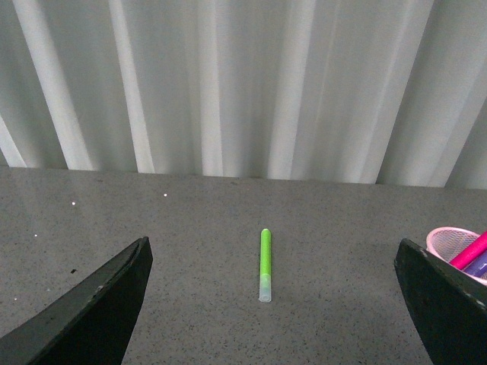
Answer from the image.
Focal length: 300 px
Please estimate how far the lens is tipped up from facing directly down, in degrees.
Approximately 60 degrees.
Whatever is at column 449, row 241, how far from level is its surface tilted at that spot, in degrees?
Approximately 69 degrees.
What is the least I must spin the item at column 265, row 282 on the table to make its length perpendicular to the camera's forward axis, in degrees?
Approximately 86 degrees.
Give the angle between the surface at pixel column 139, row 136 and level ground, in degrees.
Approximately 83 degrees.
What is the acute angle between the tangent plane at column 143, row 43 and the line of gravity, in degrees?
Approximately 2 degrees.
